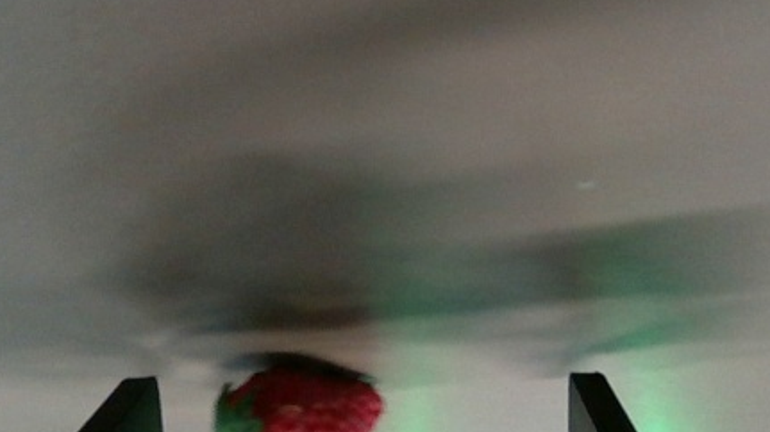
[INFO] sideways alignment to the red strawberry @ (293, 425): 1.3 cm to the left
